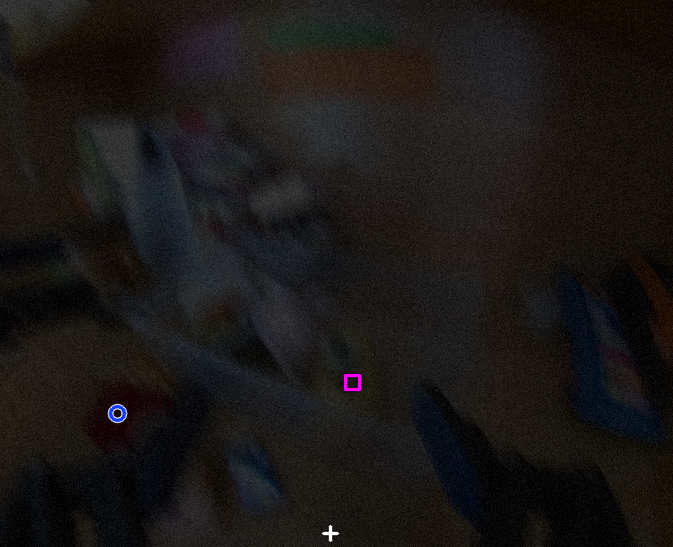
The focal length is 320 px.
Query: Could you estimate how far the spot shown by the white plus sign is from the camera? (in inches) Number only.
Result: 6.1
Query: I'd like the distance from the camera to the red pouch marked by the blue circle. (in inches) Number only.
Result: 7.7
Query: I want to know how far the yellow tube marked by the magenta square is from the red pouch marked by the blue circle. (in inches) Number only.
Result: 7.6
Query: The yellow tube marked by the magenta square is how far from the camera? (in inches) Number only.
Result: 8.9
